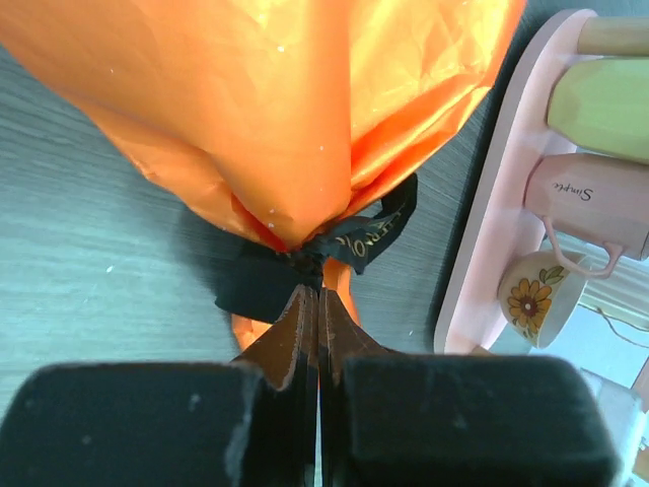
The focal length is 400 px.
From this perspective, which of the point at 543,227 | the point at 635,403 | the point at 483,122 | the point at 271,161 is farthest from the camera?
the point at 543,227

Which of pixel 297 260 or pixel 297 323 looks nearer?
pixel 297 323

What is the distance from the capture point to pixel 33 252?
0.164 m

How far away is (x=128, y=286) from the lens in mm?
197

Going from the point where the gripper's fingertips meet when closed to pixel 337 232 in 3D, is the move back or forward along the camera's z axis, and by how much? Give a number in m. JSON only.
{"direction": "forward", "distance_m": 0.036}

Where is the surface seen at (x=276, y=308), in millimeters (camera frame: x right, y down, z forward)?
(-23, 30, 187)

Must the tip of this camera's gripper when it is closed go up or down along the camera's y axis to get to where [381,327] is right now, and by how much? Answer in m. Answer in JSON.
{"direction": "down", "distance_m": 0.058}

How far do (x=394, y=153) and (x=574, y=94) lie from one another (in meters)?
0.256

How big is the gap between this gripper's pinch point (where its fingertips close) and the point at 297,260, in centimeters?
3.7

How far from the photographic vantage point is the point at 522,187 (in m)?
0.396

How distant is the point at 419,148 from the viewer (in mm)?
193

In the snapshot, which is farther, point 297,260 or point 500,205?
point 500,205

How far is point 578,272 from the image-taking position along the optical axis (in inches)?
13.69

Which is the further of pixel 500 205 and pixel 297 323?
pixel 500 205

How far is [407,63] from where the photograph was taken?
6.32 inches

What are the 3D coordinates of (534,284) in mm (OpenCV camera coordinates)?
(216, 40, 409)

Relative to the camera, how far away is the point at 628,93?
31.0 centimetres

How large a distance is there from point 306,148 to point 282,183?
1.5 centimetres

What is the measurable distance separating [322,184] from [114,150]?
93 millimetres

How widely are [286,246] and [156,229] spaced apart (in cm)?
6.8

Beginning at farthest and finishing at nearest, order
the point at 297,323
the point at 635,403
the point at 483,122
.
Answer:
the point at 483,122 > the point at 635,403 > the point at 297,323

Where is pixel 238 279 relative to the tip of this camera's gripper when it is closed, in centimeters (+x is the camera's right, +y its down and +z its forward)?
(-4.1, -0.1, 5.3)

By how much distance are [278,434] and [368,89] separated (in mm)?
140

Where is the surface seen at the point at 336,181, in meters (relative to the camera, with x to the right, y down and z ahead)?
(0.004, -0.026, 0.160)

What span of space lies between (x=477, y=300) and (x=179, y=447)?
1.449ft

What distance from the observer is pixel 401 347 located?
1.373ft

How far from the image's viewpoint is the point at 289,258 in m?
0.185
